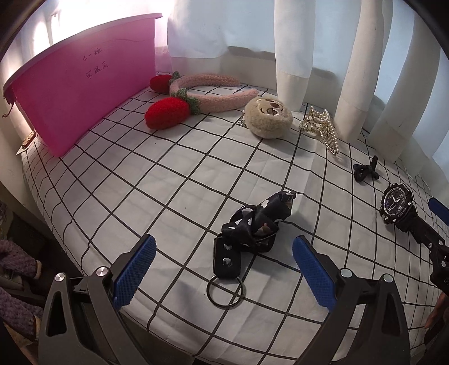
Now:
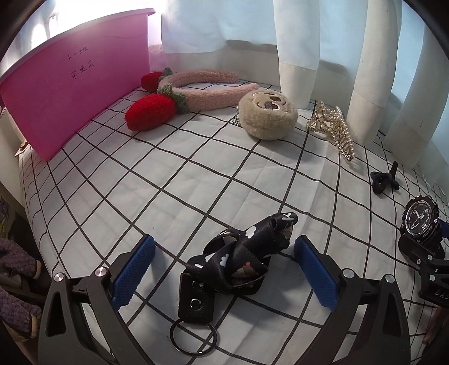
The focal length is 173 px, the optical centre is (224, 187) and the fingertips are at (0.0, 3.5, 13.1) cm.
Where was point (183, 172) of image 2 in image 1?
[204, 164]
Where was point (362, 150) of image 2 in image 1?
[346, 146]
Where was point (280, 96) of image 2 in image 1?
[278, 102]
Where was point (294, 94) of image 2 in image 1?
[289, 99]
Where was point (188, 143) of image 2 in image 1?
[204, 140]
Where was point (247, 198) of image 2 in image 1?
[257, 183]
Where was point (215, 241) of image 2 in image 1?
[237, 213]
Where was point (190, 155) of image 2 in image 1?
[208, 151]
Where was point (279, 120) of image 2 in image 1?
[279, 124]
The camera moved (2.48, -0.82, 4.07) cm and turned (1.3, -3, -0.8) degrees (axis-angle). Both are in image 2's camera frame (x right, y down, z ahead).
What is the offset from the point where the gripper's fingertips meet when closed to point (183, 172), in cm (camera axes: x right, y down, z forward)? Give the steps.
Same point in image 1: (204, 164)
Lens distortion: small
Without the rotation = (204, 164) rotated by (-1.3, 3, 0.8) degrees = (213, 168)
Disparity in x = 213 - 183 = 30 px
Pixels from centre = 213 - 224 = -11 px
Depth = (focal length × move right - pixels from centre × move ahead) / disparity = (173 × 2.48 - (-11) × 4.07) / 30 = (429.04 - (-44.77)) / 30 = 473.81 / 30 = 15.8 cm
Right of the camera ≈ -3.9 cm
Down from the camera ≈ -1.4 cm
Offset = (right, down, depth) - fingertips = (-3.9, -1.4, 15.8) - (0.0, 3.5, 13.1) = (-3.9, -4.9, 2.7) cm
If I closed now, would that point be between the fingertips? no
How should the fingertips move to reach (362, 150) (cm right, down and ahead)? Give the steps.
Same point in image 1: (346, 146)
Lens distortion: too large to triangulate
Estimated depth ≈ 18.3 cm
Right of the camera ≈ 19.5 cm
Down from the camera ≈ -5.3 cm
Offset = (right, down, depth) - fingertips = (19.5, -5.3, 18.3) - (0.0, 3.5, 13.1) = (19.5, -8.8, 5.2) cm
If I closed now, would that point be between the fingertips? no
